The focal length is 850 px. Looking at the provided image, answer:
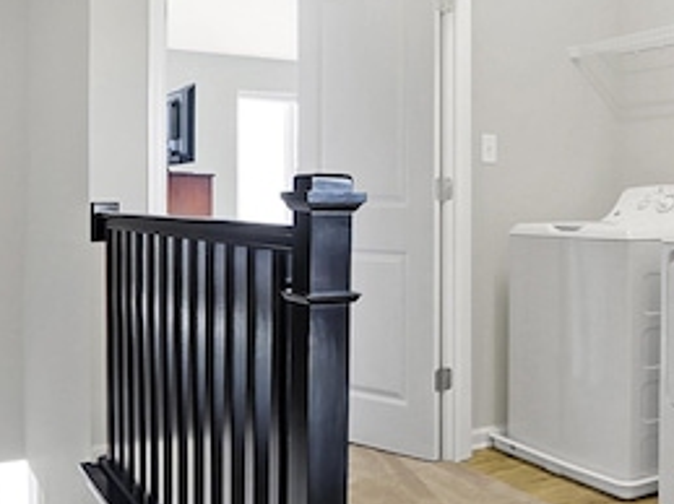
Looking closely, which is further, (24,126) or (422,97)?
(24,126)

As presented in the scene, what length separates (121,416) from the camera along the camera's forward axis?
306cm

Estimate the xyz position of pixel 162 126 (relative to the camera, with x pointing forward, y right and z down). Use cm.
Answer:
(344, -68, -51)

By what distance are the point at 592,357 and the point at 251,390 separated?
1588 mm

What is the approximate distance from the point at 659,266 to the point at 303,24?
1.86 m

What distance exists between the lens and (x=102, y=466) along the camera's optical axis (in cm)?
330

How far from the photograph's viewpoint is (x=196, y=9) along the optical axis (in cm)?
640

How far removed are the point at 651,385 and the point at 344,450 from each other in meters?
1.66

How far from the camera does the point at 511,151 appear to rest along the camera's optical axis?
11.7 feet

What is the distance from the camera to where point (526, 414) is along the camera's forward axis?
3323mm

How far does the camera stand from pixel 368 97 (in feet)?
11.3

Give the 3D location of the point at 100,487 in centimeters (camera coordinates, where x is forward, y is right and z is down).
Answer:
(312, -80, 80)

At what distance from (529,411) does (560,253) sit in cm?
66

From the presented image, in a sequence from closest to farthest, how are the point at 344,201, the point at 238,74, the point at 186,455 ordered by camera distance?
1. the point at 344,201
2. the point at 186,455
3. the point at 238,74

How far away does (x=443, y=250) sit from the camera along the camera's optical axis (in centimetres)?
326

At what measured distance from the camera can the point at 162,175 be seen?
136 inches

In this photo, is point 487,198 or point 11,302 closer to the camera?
point 487,198

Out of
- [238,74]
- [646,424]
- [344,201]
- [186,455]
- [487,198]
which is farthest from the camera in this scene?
[238,74]

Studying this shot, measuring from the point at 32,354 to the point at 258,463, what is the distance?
3.34m

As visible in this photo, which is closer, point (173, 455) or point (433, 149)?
point (173, 455)

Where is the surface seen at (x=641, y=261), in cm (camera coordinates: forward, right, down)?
(282, 105, 3)

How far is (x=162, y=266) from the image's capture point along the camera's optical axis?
2419 mm

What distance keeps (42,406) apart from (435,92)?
8.56 feet
